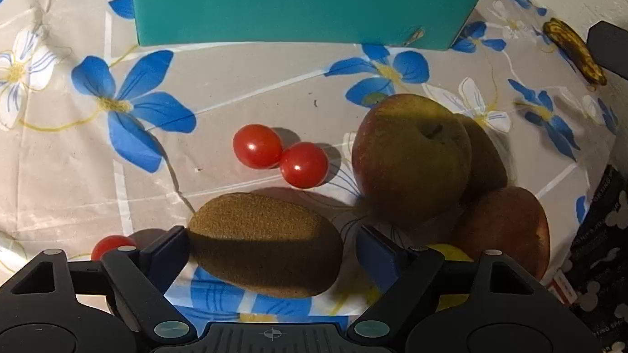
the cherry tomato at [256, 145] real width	0.027 m
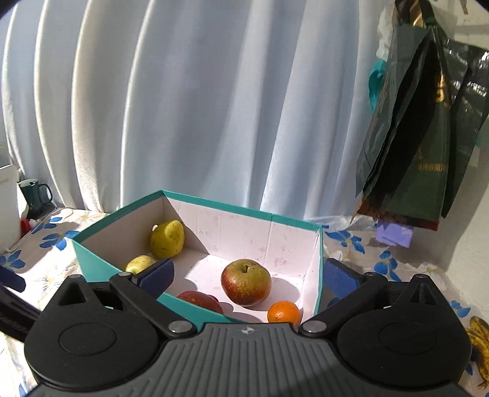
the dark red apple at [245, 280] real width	0.064 m
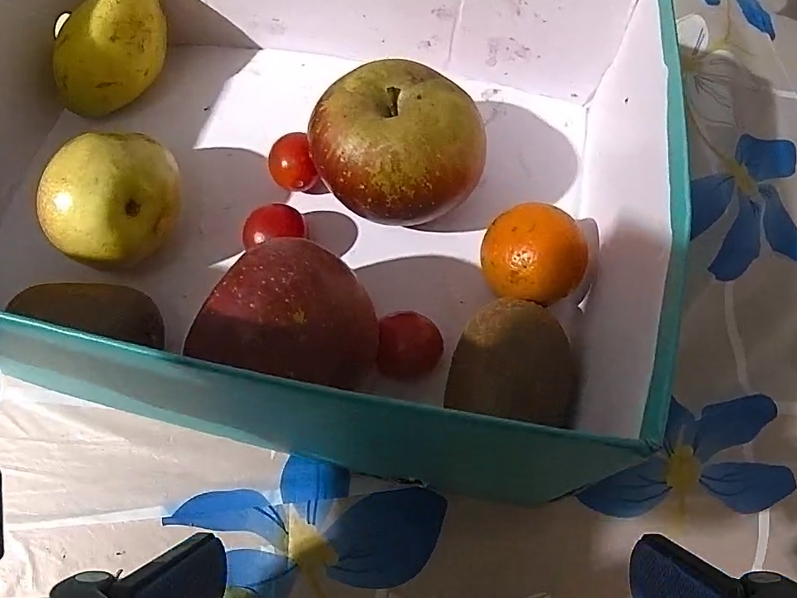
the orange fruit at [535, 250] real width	0.042 m
